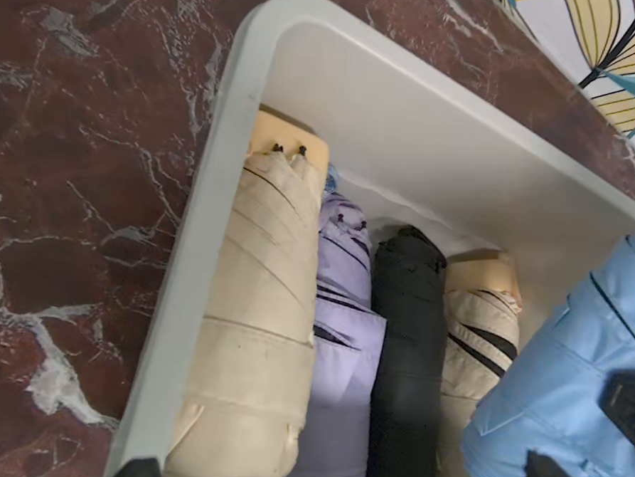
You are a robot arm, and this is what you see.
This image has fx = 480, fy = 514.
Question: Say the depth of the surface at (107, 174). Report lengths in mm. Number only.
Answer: 278

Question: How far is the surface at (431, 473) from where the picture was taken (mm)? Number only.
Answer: 314

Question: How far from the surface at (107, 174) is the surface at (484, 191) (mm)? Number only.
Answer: 227

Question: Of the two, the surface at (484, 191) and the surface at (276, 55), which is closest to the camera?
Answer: surface at (276, 55)

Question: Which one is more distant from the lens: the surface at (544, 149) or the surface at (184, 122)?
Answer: surface at (184, 122)

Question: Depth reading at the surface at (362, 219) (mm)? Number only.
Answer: 329

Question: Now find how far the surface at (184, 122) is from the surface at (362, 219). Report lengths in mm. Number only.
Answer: 131

